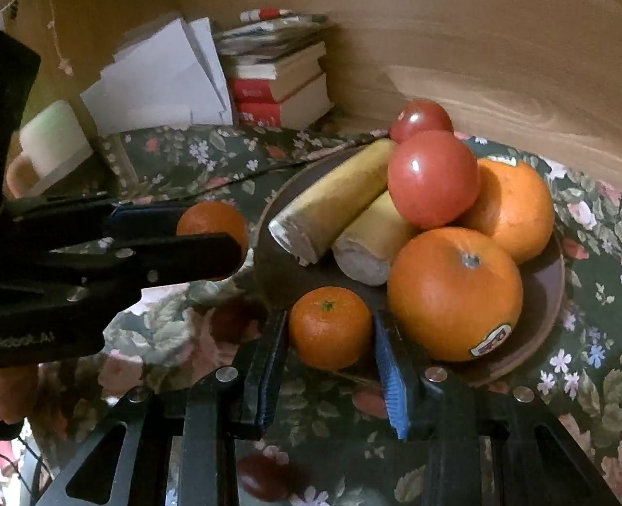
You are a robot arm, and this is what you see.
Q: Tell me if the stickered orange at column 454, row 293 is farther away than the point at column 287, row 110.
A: no
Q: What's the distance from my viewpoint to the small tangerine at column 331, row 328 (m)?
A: I'd say 0.10 m.
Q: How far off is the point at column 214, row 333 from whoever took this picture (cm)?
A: The point at column 214, row 333 sits about 16 cm away.
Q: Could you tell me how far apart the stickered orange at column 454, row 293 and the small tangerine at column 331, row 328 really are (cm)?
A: 5 cm or so.
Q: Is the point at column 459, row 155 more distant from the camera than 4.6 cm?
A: yes
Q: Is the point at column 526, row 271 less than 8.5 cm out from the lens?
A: no
